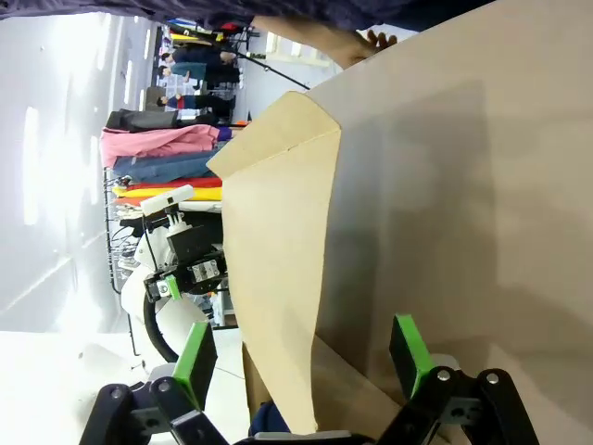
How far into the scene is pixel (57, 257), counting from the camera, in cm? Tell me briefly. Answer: Measured from the camera, pixel (57, 257) is 313.6 cm away.
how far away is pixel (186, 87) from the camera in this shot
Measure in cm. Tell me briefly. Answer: In camera coordinates, pixel (186, 87) has a depth of 578.0 cm.
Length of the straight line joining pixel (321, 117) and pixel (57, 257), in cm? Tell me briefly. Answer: The direct distance between pixel (321, 117) and pixel (57, 257) works out to 408.5 cm.
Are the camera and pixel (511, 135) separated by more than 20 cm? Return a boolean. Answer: false
